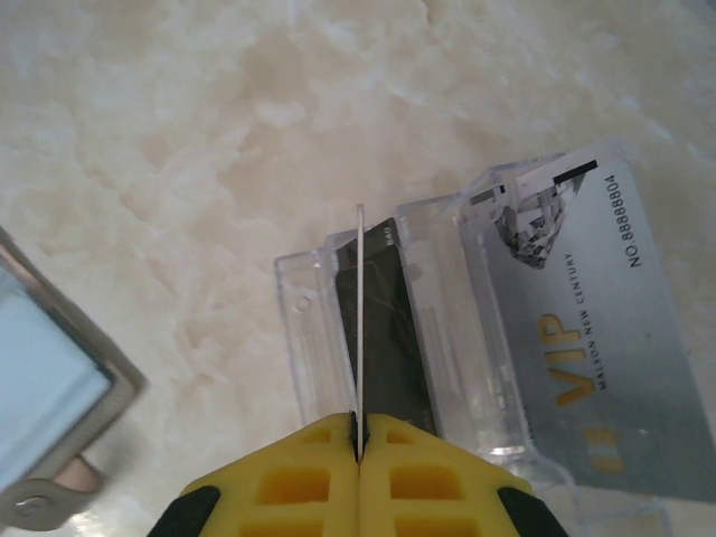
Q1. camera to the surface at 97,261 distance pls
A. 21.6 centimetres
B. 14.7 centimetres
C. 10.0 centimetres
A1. A

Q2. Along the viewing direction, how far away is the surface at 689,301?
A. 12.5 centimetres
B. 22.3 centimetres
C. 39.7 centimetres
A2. B

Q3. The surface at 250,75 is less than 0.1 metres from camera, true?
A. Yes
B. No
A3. B

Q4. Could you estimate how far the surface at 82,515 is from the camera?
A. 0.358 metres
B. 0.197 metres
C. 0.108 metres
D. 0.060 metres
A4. B

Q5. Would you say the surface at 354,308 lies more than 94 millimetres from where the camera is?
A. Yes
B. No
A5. A

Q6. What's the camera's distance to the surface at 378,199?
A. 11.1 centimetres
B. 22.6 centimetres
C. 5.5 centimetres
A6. B

